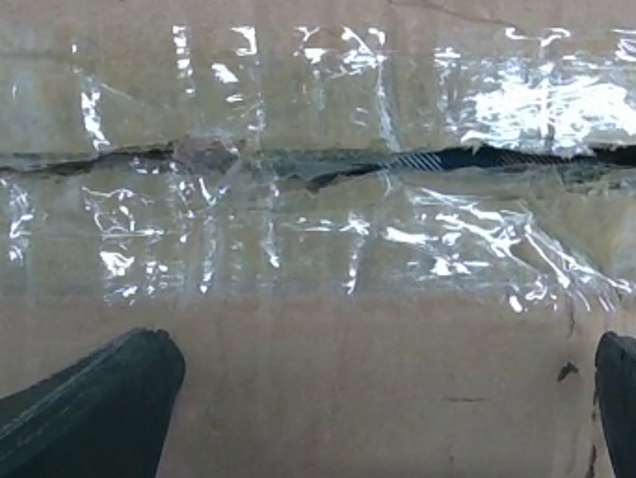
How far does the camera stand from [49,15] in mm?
148

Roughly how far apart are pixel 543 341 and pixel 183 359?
7.5 centimetres

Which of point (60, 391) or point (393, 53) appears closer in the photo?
point (60, 391)

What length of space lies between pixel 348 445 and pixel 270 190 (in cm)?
5.7

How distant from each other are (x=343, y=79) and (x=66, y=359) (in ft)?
0.267

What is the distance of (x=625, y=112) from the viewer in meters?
0.142

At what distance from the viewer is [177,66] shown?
147 mm

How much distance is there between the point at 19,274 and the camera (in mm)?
155

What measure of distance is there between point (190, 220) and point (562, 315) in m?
0.079

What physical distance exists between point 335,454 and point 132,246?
6.1 centimetres

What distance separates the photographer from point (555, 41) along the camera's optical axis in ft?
0.462

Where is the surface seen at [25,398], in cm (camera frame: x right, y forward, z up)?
(-4.2, 10.9, -2.3)

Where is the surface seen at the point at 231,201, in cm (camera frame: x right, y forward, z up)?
(-1.7, 15.0, 0.7)

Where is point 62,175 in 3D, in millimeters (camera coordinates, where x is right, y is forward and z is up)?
(-50, 152, 12)

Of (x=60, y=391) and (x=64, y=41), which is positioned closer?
(x=60, y=391)

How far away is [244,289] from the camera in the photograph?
0.501 feet

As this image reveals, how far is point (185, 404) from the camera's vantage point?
15.6 centimetres

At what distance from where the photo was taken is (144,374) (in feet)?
0.445

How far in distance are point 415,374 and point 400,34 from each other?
69 mm

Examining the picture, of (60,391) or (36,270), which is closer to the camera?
(60,391)

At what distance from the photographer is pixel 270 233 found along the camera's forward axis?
5.93 inches
